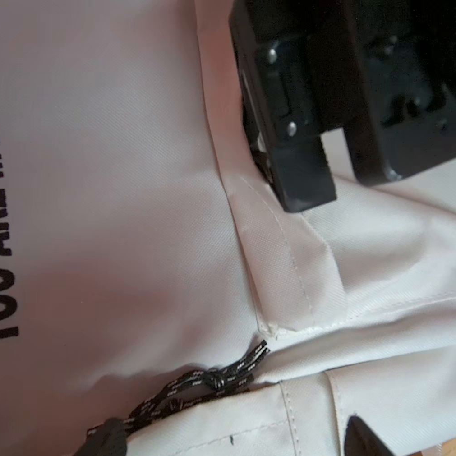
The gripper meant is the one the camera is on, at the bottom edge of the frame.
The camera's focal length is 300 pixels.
To face the bag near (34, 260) head-on, the arm should shift in its camera frame up.
Only counting the approach direction, the bag is forward of the fingertip plane by 6.9 cm.
With the gripper as reference, the bag sits to the left.
